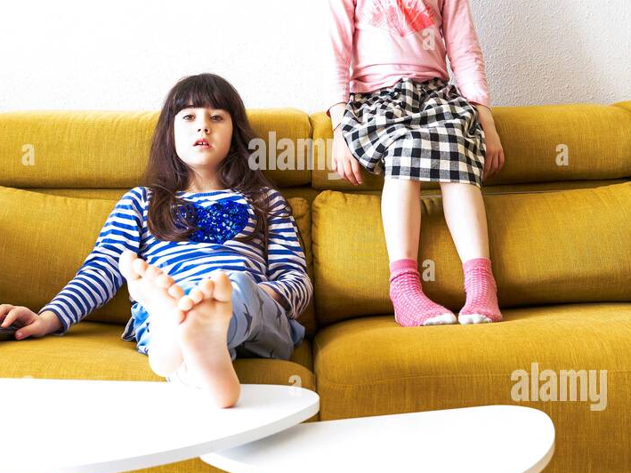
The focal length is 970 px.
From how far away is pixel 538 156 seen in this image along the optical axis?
2.14m

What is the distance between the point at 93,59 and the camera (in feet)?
7.91

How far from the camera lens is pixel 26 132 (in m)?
2.07

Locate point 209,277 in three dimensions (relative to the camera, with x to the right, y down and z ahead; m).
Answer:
(-0.13, 0.05, 1.21)

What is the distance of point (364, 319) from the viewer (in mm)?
1955

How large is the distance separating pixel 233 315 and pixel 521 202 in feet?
2.70

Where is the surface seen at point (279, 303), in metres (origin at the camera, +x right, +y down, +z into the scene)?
(-0.07, 0.12, 1.73)

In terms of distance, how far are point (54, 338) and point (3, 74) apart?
0.96 m

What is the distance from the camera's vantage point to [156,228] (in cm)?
187

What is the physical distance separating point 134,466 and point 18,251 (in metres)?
1.04

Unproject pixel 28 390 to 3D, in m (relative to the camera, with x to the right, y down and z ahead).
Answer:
(-0.36, 0.19, 1.23)

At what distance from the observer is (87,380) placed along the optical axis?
4.64ft

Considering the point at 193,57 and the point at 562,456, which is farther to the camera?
the point at 193,57

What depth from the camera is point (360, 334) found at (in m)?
1.73

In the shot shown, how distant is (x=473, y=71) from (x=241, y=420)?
1.30 meters

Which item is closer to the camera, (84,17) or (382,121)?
(382,121)

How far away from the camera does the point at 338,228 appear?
2022 millimetres

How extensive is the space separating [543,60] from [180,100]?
1005 mm

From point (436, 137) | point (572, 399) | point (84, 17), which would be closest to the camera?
point (572, 399)

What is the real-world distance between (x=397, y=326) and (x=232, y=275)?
391mm

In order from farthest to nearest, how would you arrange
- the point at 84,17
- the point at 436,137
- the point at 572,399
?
1. the point at 84,17
2. the point at 436,137
3. the point at 572,399

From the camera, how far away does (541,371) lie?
5.10ft

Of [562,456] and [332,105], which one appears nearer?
[562,456]
